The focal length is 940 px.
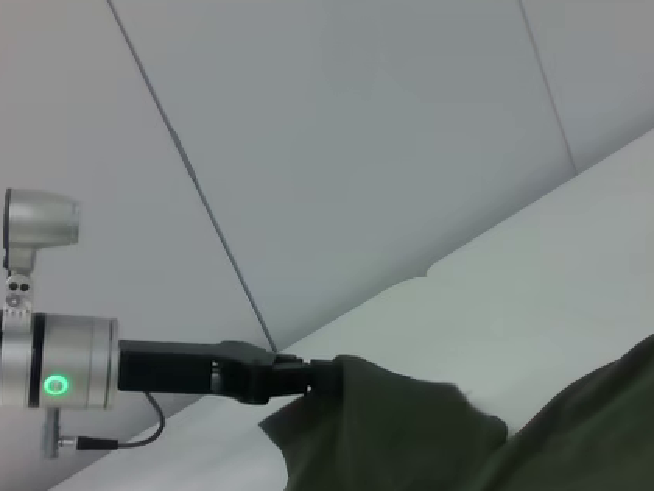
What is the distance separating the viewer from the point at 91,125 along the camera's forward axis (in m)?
0.809

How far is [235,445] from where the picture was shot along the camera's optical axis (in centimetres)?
73.8

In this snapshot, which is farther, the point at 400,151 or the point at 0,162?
the point at 400,151

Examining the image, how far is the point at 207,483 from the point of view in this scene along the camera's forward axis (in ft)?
2.286

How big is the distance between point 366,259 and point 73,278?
0.923 ft

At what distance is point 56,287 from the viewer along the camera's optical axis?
815mm

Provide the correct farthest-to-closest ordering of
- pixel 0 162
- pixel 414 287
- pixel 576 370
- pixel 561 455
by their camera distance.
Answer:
pixel 414 287 > pixel 0 162 > pixel 576 370 > pixel 561 455

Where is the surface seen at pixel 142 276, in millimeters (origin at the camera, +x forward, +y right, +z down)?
(844, -165, 28)

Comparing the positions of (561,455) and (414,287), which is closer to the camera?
(561,455)

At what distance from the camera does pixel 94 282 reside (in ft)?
2.715

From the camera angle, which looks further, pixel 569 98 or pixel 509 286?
pixel 569 98

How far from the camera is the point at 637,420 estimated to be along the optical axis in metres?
0.536

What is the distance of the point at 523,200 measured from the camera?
3.251 feet

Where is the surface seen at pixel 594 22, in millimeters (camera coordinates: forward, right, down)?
(990, 275, -229)

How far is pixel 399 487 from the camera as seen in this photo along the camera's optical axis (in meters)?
0.570

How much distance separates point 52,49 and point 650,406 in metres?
0.542

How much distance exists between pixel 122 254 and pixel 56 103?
139 mm

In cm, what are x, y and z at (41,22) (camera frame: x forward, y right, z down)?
(78.2, -23.3, -18.1)

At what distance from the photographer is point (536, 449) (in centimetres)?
54.4

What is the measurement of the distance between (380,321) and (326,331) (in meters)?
0.061

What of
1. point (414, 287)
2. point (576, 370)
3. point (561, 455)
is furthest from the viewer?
point (414, 287)

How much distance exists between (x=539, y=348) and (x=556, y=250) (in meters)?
0.180

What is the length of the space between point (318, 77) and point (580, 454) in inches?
18.63
